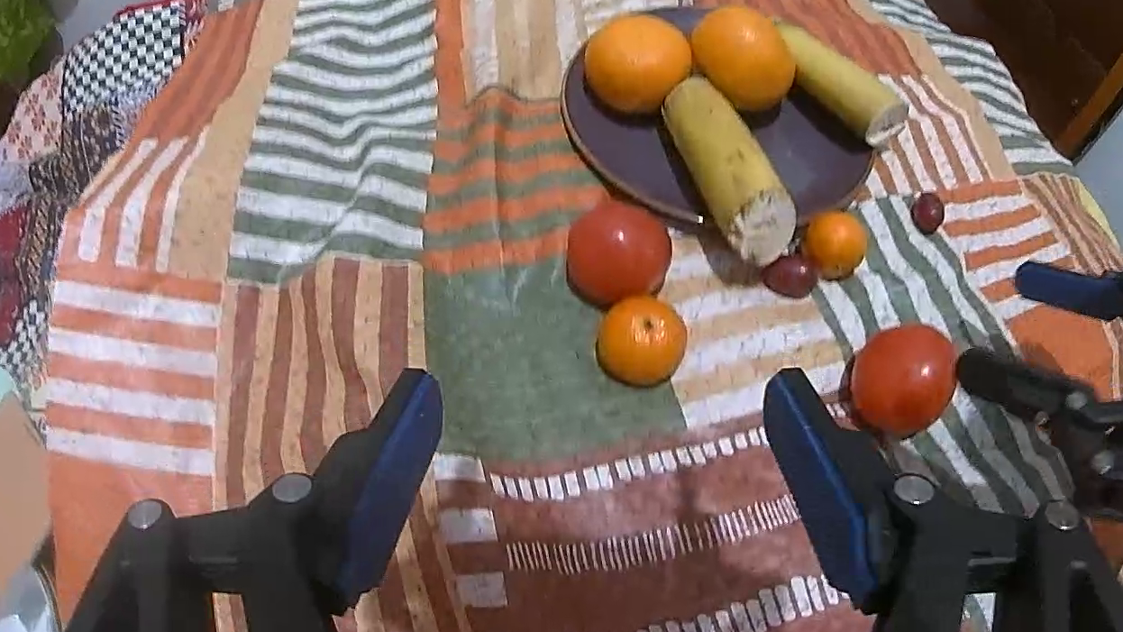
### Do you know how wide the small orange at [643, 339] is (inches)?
Approximately 1.5 inches.

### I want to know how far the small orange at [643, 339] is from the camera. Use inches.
Approximately 8.7 inches.

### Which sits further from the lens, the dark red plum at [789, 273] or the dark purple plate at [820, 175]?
The dark purple plate.

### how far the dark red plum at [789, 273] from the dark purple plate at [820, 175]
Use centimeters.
Approximately 8.1 centimeters.

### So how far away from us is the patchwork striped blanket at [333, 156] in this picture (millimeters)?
Approximately 296 millimeters.

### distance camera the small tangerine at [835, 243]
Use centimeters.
Approximately 25.8 centimeters.

